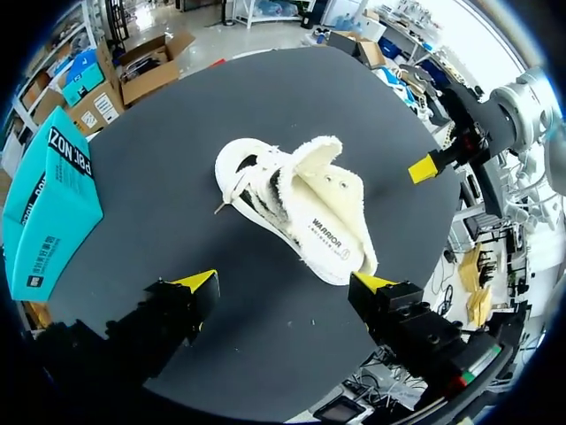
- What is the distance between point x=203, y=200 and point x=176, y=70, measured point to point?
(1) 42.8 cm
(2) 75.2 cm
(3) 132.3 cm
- (3)
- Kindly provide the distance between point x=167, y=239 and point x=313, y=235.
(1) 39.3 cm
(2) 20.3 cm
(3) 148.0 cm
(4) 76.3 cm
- (2)
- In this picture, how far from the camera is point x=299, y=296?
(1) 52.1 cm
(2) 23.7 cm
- (2)
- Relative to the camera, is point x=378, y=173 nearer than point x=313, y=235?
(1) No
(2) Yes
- (1)
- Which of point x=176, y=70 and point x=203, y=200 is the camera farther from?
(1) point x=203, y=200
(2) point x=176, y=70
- (2)
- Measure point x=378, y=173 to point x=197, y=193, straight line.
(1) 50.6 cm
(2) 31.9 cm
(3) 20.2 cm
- (2)
